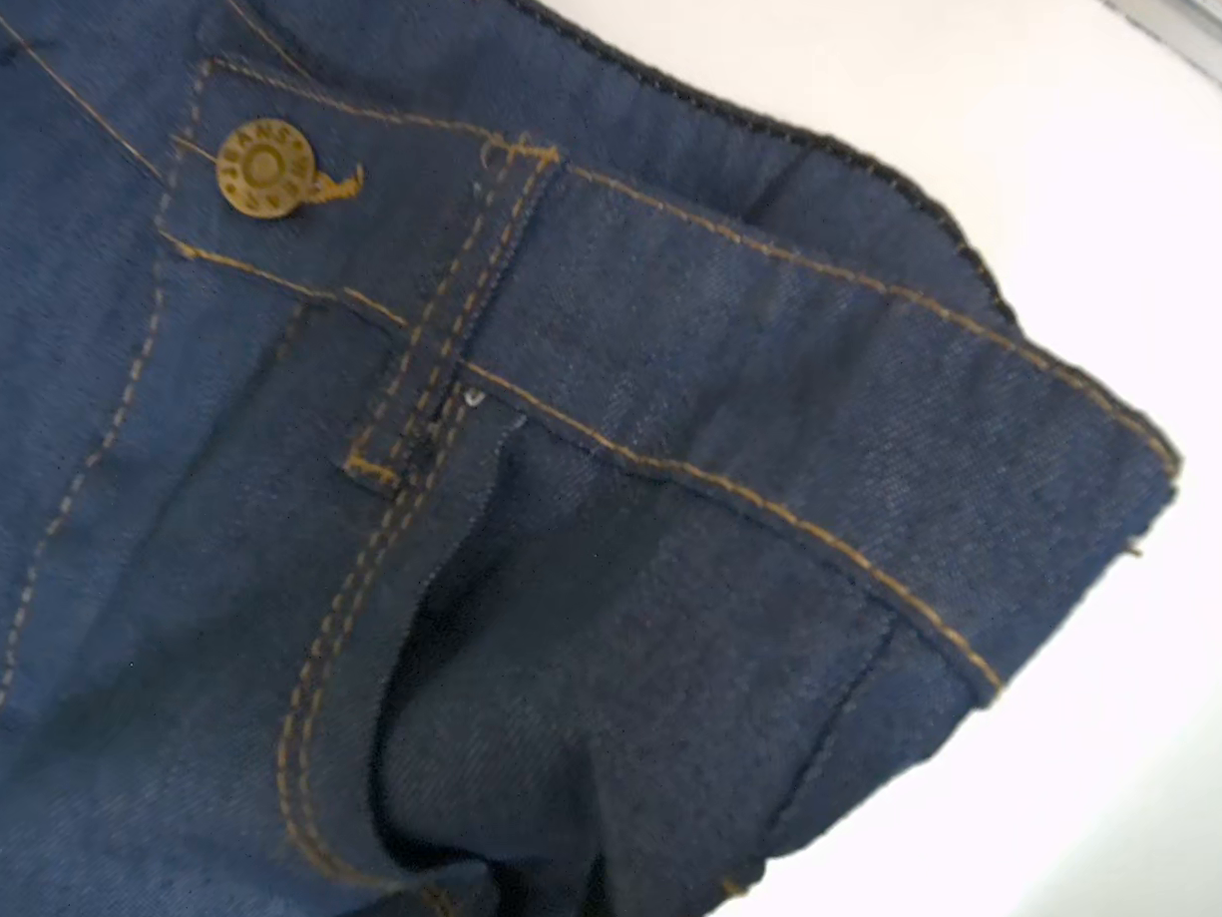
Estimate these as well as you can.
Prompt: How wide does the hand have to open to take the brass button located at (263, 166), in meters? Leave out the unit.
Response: 0.020

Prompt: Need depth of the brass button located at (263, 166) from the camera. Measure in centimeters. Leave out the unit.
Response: 13.3

